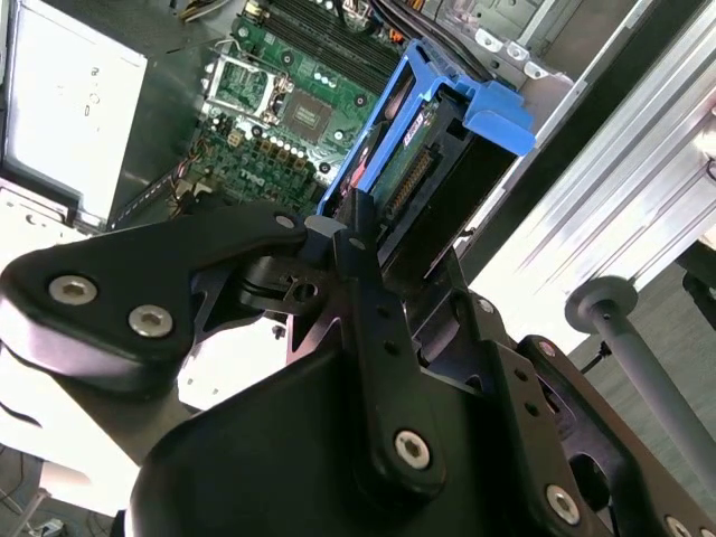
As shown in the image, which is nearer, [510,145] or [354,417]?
[354,417]

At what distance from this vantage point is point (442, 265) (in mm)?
142

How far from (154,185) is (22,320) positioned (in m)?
0.38

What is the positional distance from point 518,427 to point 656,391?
1.555 feet

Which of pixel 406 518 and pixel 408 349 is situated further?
pixel 408 349

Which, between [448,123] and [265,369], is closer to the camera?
[448,123]

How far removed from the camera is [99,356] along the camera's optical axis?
0.06 metres

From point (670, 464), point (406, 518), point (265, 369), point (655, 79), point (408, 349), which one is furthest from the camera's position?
point (670, 464)

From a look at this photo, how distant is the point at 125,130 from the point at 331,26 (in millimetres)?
192

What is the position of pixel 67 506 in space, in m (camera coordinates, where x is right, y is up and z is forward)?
(-1.541, -1.283, 2.335)

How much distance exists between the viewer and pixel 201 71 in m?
0.38

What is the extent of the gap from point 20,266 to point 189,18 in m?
0.38

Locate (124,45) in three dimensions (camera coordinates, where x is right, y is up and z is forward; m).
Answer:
(-0.142, 0.135, 0.268)

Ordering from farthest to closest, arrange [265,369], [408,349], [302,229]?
1. [265,369]
2. [302,229]
3. [408,349]

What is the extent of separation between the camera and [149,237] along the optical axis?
0.276 feet

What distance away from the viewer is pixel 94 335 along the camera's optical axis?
0.06m

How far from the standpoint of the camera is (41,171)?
31.6 cm

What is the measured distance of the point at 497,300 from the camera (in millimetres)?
537

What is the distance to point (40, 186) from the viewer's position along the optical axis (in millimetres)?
321

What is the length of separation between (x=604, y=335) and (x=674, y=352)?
4.913 feet

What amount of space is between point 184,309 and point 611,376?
200.1 centimetres

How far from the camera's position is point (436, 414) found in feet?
0.27

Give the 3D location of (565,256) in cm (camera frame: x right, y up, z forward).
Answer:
(23.7, 1.0, 50.1)
